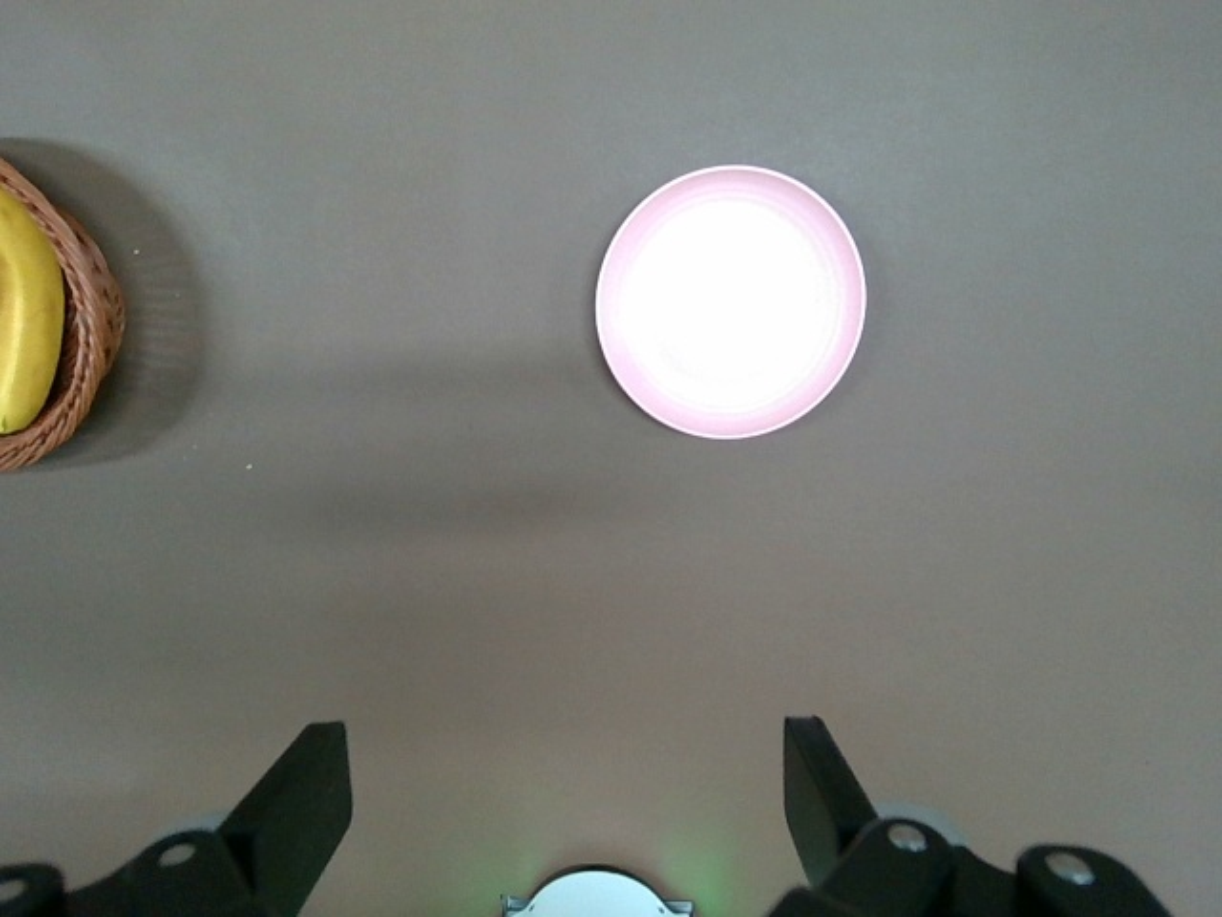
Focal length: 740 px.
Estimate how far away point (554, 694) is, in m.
0.656
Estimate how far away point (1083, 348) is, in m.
0.562
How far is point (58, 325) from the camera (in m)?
0.540
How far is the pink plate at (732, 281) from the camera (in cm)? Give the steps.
Real size ≈ 19.9 cm
Edges: (730, 167), (730, 438)
Apparent size = 438 - 167 = 271 px
Distance from the camera = focal length · real size / apparent size = 740 · 19.9 / 271 = 54.3 cm
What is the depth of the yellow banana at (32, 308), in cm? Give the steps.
Real size ≈ 14.5 cm
Edges: (32, 220), (32, 421)
Apparent size = 421 - 220 = 201 px
Distance from the camera = focal length · real size / apparent size = 740 · 14.5 / 201 = 53.4 cm
